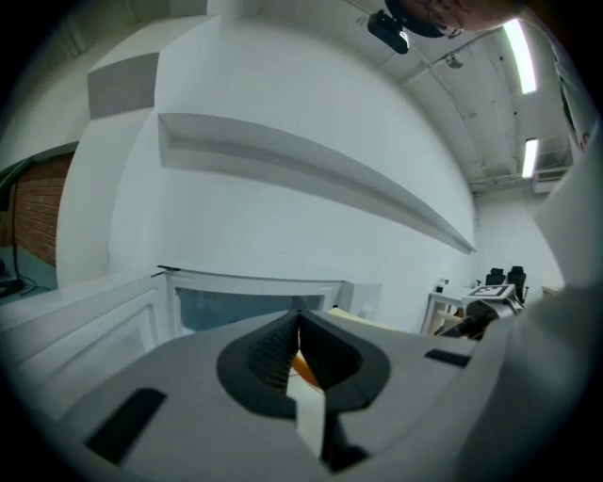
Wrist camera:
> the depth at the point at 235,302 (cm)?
43.7
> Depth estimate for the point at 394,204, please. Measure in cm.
89.5
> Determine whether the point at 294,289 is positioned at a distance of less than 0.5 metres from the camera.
Yep.
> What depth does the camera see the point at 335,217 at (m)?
0.702
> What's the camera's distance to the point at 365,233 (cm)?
77.6
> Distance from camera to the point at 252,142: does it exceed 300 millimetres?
Yep.
